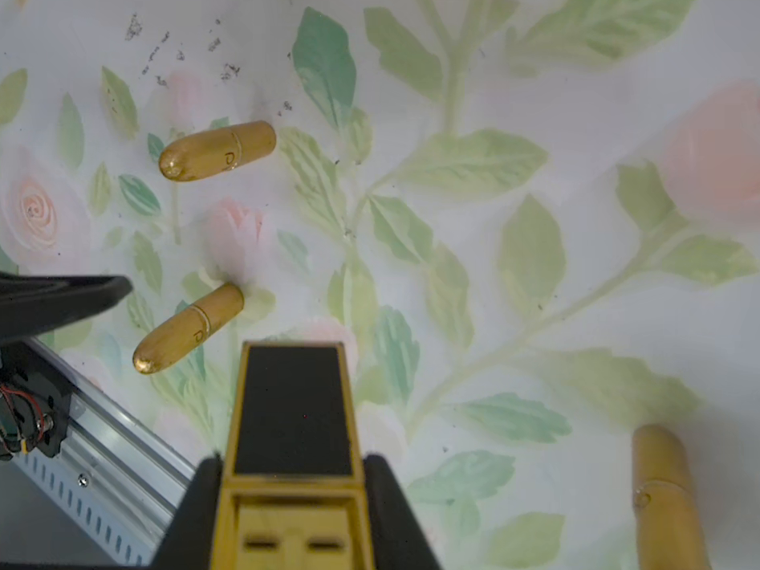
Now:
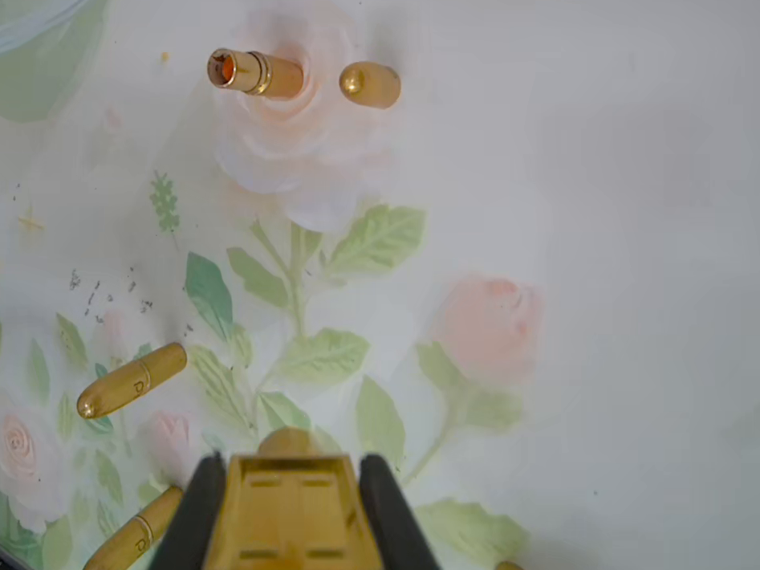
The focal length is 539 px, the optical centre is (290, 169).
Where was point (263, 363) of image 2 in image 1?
[384, 161]
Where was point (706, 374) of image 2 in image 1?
out of view
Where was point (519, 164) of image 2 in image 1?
out of view
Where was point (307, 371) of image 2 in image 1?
[445, 178]
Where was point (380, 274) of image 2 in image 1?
[594, 66]
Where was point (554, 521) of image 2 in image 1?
[745, 394]
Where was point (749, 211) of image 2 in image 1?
out of view
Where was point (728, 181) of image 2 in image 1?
out of view
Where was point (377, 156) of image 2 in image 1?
out of view
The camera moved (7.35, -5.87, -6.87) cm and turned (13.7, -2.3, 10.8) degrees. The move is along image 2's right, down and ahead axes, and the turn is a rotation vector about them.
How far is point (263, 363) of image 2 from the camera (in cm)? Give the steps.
Same point in image 1: (384, 161)
Lens distortion: small, but non-square pixels can throw off triangulation
Depth ≈ 31.3 cm
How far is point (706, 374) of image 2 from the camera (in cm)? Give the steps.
Same point in image 1: out of view, so can't triangulate
Depth ≈ 20.8 cm
